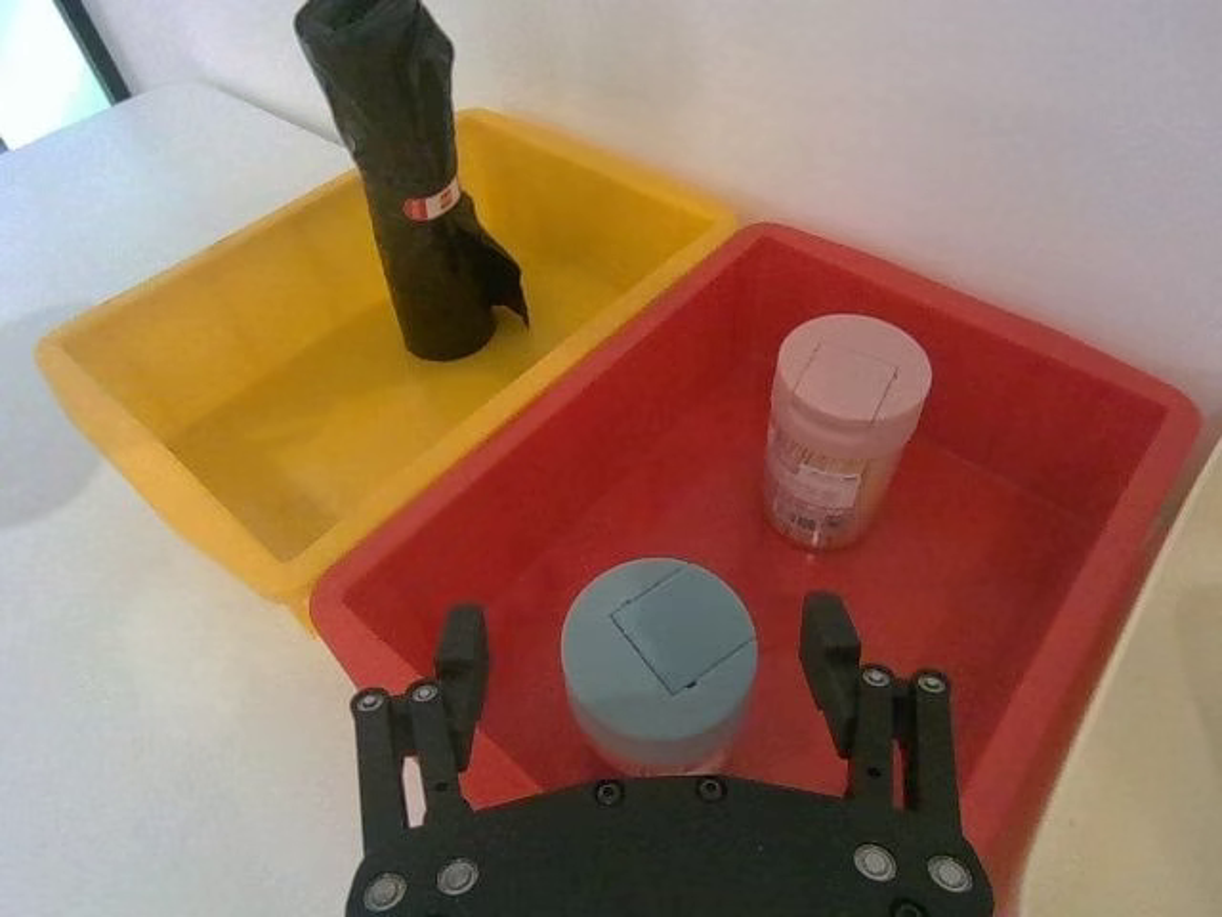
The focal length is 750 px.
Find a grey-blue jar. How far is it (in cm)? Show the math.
Position in the image: (659, 690)
Edge pixels: (562, 665), (757, 665)
Apparent size = 757 − 562 = 195 px
Real size ≈ 4.7 cm
Depth = focal length × real size / apparent size = 750 × 4.7 / 195 = 18.1 cm
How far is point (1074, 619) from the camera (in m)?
0.199
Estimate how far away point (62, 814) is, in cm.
25.6
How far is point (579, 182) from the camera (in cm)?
36.6
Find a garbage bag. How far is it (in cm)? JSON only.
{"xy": [424, 213], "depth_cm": 30.5}
